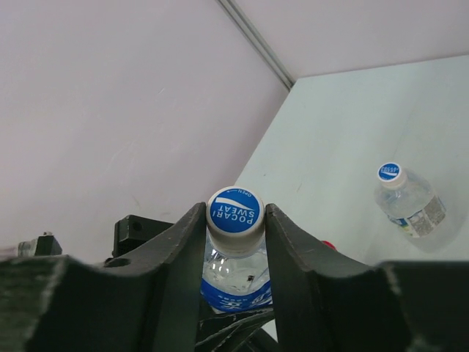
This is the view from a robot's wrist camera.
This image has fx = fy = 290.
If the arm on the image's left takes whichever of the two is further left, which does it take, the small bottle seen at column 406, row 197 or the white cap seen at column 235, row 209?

the white cap

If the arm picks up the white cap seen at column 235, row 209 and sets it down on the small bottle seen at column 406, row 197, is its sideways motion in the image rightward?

yes

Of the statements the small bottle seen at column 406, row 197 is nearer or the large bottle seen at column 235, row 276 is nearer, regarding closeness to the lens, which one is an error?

the small bottle is nearer

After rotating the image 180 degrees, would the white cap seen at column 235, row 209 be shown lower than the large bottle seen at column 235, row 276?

yes

